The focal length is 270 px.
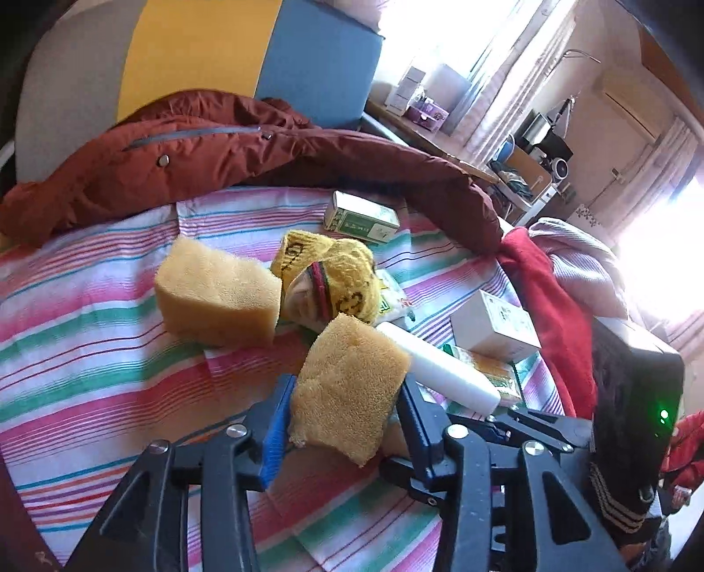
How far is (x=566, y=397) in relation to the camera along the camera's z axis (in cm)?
25.8

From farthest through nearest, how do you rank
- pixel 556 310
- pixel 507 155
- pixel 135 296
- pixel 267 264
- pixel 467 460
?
pixel 507 155 > pixel 556 310 > pixel 267 264 > pixel 135 296 > pixel 467 460

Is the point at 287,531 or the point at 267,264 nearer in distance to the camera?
the point at 287,531

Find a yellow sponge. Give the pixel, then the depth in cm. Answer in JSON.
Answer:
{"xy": [347, 387], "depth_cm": 10.6}

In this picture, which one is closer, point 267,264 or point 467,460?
point 467,460

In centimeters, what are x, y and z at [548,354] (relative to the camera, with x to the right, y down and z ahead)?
(28.2, 6.7, 29.5)

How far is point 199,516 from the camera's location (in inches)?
4.03

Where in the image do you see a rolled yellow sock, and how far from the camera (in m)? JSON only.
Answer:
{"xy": [334, 276], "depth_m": 0.153}

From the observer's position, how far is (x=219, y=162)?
216 mm

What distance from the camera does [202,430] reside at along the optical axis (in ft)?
0.427

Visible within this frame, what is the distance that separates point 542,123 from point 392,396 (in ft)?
8.716

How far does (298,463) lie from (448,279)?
281 mm

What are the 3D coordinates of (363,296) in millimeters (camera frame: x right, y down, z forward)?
(10, -6, 158)

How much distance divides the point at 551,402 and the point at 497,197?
1.642 metres

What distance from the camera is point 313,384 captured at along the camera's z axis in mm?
106

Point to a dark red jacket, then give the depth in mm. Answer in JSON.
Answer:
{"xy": [220, 149], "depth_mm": 211}

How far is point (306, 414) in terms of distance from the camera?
10.1 centimetres

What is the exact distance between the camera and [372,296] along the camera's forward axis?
0.165m

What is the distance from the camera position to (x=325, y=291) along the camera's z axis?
15.2 cm

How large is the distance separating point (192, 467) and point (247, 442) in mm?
20
